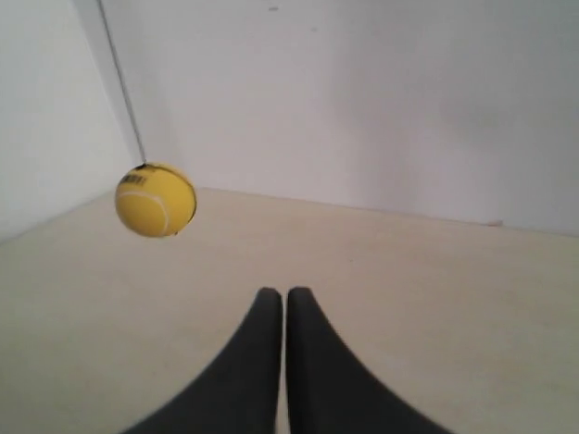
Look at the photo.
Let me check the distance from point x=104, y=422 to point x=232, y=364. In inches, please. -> 16.0
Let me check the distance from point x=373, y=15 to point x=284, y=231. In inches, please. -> 13.0
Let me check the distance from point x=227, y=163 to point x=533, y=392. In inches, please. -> 24.3
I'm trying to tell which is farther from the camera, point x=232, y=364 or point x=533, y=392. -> point x=533, y=392
